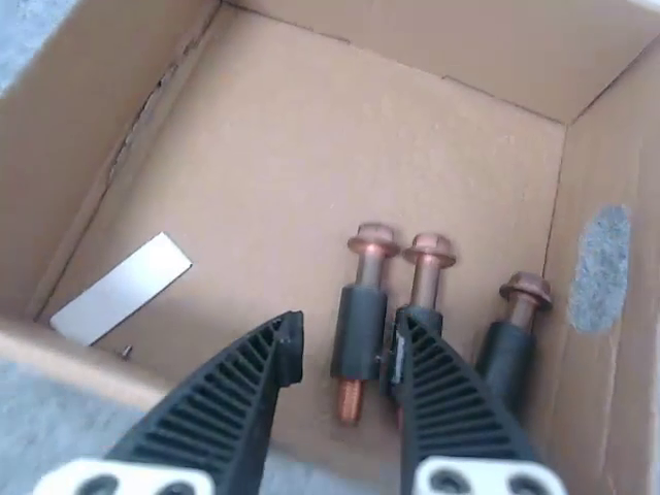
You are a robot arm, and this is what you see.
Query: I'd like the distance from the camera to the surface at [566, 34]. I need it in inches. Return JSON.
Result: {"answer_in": 7.5}
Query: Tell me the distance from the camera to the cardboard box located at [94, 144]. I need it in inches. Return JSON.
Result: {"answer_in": 6.6}
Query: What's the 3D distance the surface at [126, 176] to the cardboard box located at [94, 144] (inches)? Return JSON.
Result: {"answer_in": 0.8}
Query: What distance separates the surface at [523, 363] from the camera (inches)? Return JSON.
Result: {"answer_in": 6.8}
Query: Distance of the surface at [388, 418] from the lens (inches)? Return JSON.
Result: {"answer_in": 6.9}
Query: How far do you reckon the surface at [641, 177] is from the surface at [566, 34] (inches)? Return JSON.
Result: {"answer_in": 2.7}
